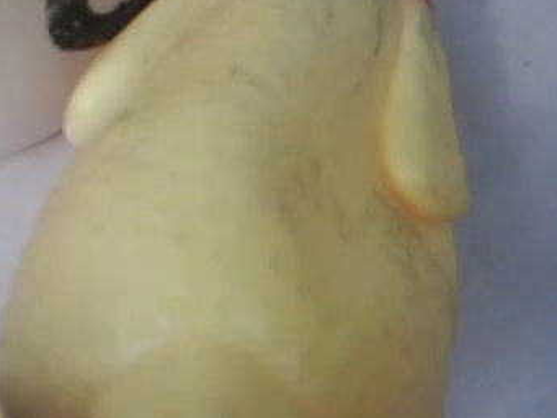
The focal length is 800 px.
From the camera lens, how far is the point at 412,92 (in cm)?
15.4

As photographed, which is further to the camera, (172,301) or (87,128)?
(87,128)

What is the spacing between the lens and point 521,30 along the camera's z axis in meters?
0.214

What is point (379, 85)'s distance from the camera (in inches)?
5.88

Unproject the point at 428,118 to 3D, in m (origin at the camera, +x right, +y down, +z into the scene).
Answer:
(0.029, -0.017, 0.154)

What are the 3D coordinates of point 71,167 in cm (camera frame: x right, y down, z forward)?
(-3.4, -0.7, 13.1)

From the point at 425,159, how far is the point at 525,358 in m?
0.061

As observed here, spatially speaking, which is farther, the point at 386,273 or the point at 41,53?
the point at 41,53

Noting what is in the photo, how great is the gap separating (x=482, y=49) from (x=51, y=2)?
0.378 feet

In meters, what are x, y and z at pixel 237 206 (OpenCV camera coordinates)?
(-0.006, 0.000, 0.112)

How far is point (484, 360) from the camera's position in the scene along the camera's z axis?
18.1 centimetres

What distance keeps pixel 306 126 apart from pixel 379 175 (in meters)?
0.021

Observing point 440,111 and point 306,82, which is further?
point 440,111

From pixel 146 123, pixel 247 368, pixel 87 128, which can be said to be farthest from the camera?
pixel 87 128

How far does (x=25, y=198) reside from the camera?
187 mm

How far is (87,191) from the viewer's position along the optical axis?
0.118m

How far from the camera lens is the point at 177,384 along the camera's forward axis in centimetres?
10.1

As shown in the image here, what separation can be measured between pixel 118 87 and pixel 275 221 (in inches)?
1.82

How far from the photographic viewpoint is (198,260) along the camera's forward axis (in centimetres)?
10.6

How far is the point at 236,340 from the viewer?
0.103m

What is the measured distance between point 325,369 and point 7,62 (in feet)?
0.280

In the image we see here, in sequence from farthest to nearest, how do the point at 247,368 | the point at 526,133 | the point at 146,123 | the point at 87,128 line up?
the point at 526,133, the point at 87,128, the point at 146,123, the point at 247,368
